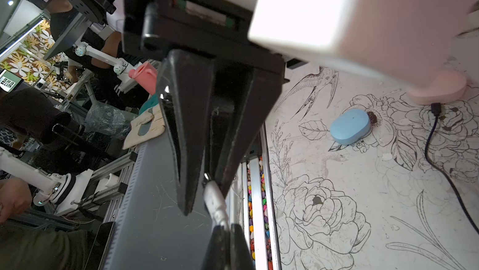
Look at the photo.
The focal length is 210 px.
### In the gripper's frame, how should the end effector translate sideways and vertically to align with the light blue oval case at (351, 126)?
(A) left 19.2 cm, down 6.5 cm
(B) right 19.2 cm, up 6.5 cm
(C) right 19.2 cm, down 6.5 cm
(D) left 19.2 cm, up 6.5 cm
C

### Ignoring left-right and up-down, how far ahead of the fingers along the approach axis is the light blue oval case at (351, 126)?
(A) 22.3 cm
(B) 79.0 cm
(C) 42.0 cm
A

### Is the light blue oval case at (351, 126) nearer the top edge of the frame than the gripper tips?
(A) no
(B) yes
B

